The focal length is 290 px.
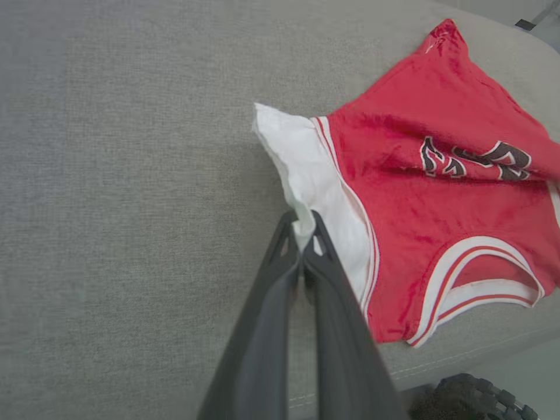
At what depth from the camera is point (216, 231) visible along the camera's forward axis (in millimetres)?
200

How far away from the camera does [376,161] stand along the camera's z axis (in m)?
0.238

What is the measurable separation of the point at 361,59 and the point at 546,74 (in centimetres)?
38.9

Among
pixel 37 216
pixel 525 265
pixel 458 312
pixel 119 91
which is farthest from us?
pixel 525 265

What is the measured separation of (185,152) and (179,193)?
0.032m

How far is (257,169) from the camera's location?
8.63 inches

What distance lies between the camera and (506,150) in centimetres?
25.6

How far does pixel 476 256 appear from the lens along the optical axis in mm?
248

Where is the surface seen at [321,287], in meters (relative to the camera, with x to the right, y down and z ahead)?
(0.011, 0.020, 0.073)

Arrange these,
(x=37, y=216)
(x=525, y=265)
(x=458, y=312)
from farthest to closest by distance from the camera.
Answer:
(x=525, y=265)
(x=458, y=312)
(x=37, y=216)

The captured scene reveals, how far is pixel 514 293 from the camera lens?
259 mm

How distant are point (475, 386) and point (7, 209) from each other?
0.637m

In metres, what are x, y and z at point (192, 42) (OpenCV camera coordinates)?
(-0.075, -0.144, 0.239)

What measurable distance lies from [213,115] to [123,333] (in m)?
0.162

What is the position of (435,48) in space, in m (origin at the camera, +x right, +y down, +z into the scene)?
(0.183, -0.190, 0.318)

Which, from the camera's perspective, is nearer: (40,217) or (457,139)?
(40,217)

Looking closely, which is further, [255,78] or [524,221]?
[524,221]

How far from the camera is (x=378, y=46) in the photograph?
0.309 meters

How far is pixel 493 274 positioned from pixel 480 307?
0.033 metres

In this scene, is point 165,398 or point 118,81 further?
point 118,81

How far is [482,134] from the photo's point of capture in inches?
10.06

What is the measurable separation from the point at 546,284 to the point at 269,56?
35.2cm

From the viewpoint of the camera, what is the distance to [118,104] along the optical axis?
0.205m
